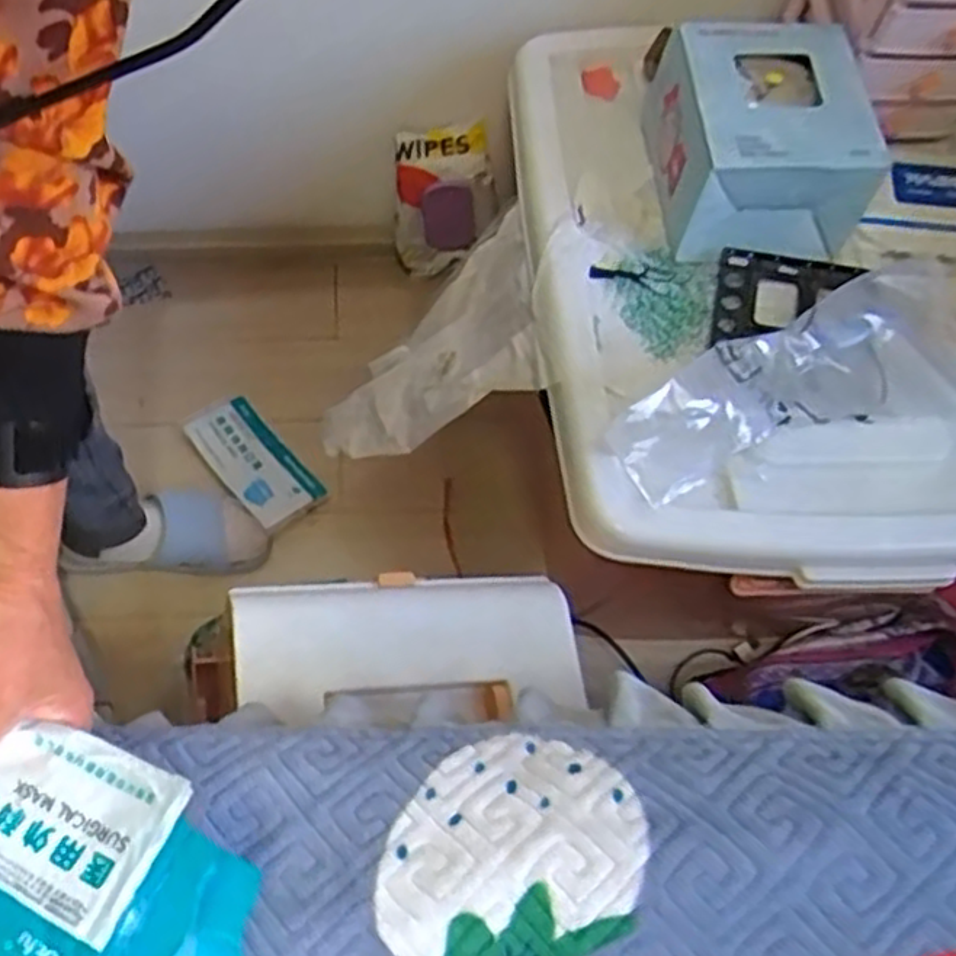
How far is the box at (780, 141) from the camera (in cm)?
79.6
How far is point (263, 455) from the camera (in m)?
1.119
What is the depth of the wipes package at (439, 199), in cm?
116.9
